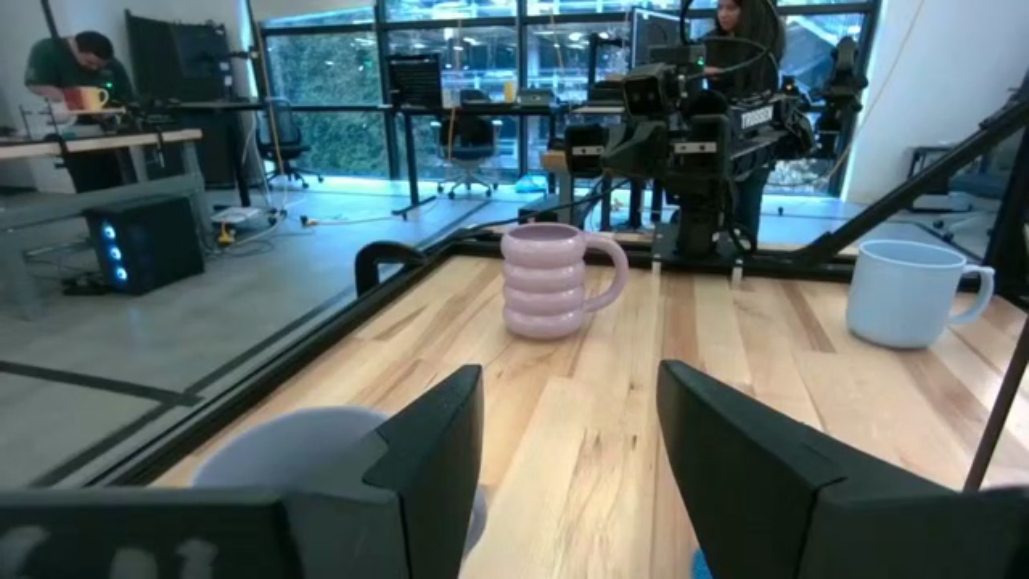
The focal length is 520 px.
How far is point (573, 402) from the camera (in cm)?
43.6
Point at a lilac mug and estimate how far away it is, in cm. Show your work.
Pixel: (549, 306)
Edge pixels: (565, 225), (565, 335)
Size in the image = 335 - 225 = 110 px
Actual size ≈ 11.7 cm
Distance from the camera = focal length × actual size / size in the image = 520 × 11.7 / 110 = 55.3 cm
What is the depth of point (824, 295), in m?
0.650
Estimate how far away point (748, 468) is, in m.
0.071
